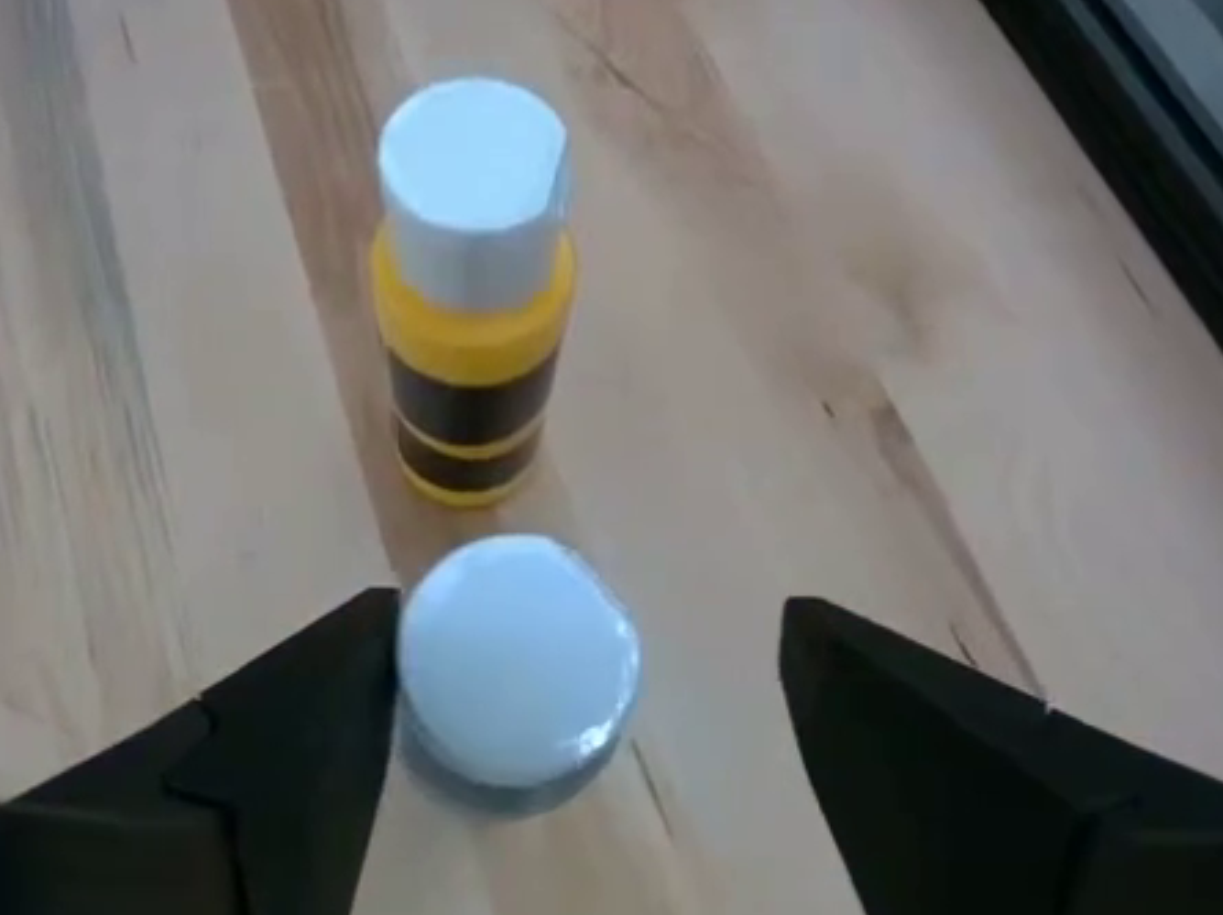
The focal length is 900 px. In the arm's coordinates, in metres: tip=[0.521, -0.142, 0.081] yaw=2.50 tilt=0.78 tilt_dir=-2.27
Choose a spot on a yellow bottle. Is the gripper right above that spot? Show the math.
Yellow bottle: pixel (468, 320)
Where the gripper would land: (599, 629)
Offset right in the image ≈ -0.017 m
Offset up in the image ≈ 0.051 m
Image right, in the arm's axes = (cos(yaw), sin(yaw)) = (cos(2.50), sin(2.50)) = (-0.801, 0.598)
Image up, in the arm's axes = (-sin(yaw), cos(yaw)) = (-0.598, -0.801)
Move = offset right * image right + offset up * image up = -0.017 * (-0.801, 0.598) + 0.051 * (-0.598, -0.801) = (-0.017, -0.051) m
Goal = tip + move = (0.521, -0.142) + (-0.017, -0.051) = (0.504, -0.193) m
Distance to move = sqrt((-0.017)^2 + (-0.051)^2) = 0.054 m
Lined up (within 0.02 m)? 0.054 >= 0.02, so no
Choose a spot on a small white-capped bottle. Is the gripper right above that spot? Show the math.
Small white-capped bottle: pixel (512, 660)
Where the gripper would land: (599, 629)
Offset right in the image ≈ -0.012 m
Offset up in the image ≈ -0.006 m
Image right, in the arm's axes = (cos(yaw), sin(yaw)) = (cos(2.50), sin(2.50)) = (-0.801, 0.598)
Image up, in the arm's axes = (-sin(yaw), cos(yaw)) = (-0.598, -0.801)
Move = offset right * image right + offset up * image up = -0.012 * (-0.801, 0.598) + (-0.006) * (-0.598, -0.801) = (0.013, -0.002) m
Goal = tip + move = (0.521, -0.142) + (0.013, -0.002) = (0.534, -0.144) m
Distance to move = sqrt(0.013^2 + (-0.002)^2) = 0.013 m
Lined up (within 0.02 m)? 0.013 < 0.02, so yes
